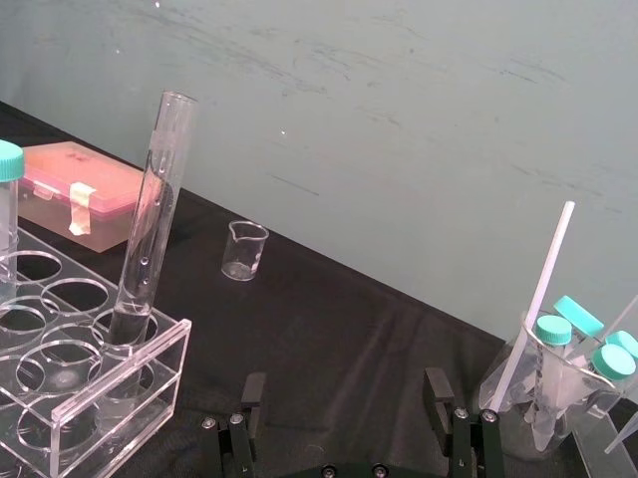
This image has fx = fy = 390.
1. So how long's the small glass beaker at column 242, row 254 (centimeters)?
About 6.0 cm, I think.
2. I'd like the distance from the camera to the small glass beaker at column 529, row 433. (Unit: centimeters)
Estimated at 30.3 cm.
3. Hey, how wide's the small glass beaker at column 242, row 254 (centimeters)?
It measures about 3.5 cm.
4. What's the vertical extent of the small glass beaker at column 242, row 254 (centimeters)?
It stands 4.9 cm high.
